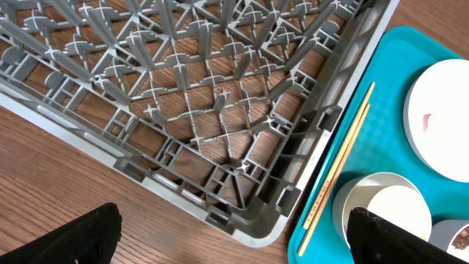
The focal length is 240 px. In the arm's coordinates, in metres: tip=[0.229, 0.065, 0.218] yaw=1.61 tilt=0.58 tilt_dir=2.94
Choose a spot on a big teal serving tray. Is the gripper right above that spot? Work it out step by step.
Big teal serving tray: at (407, 52)
Going straight down, the gripper lands at: (208, 175)
Error right in the picture ≈ 0.313 m
Error up in the picture ≈ 0.193 m
Picture right, in the arm's axes = (cos(yaw), sin(yaw)) = (cos(1.61), sin(1.61)) = (-0.039, 0.999)
Picture up, in the arm's axes = (-sin(yaw), cos(yaw)) = (-0.999, -0.039)
Move = error right * picture right + error up * picture up = 0.313 * (-0.039, 0.999) + 0.193 * (-0.999, -0.039) = (-0.205, 0.305) m
Target = tip + move = (0.229, 0.065) + (-0.205, 0.305) = (0.024, 0.370) m
Length of the move = sqrt((-0.205)^2 + 0.305^2) = 0.367 m
Lined up (within 0.02 m)? 0.367 >= 0.02, so no
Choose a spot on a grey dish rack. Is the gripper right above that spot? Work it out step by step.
Grey dish rack: at (83, 77)
Going straight down, the gripper lands at: (208, 175)
Error right in the picture ≈ -0.149 m
Error up in the picture ≈ 0.115 m
Picture right, in the arm's axes = (cos(yaw), sin(yaw)) = (cos(1.61), sin(1.61)) = (-0.039, 0.999)
Picture up, in the arm's axes = (-sin(yaw), cos(yaw)) = (-0.999, -0.039)
Move = error right * picture right + error up * picture up = -0.149 * (-0.039, 0.999) + 0.115 * (-0.999, -0.039) = (-0.109, -0.153) m
Target = tip + move = (0.229, 0.065) + (-0.109, -0.153) = (0.120, -0.088) m
Length of the move = sqrt((-0.109)^2 + (-0.153)^2) = 0.188 m
Lined up (within 0.02 m)? 0.188 >= 0.02, so no
